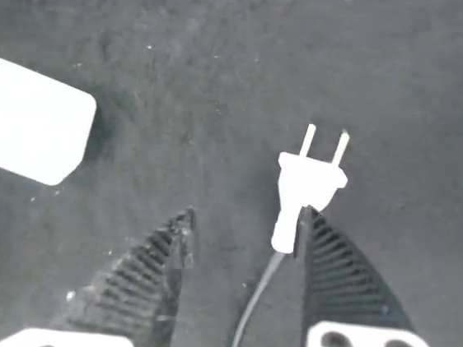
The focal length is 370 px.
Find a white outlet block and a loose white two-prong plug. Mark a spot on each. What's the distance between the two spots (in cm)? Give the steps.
White outlet block: at (25, 127), depth ≈ 12.4 cm
Loose white two-prong plug: at (309, 181), depth ≈ 14.3 cm
Offset in the image plane ≈ 9.9 cm
Depth offset = 14.3 − 12.4 = 1.9 cm
Distance = √(offset in the image plane² + depth offset²) = √(9.9² + 1.9²) = 10.1 cm
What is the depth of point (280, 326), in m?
0.18
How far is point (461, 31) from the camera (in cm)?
12.6
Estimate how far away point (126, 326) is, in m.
0.08
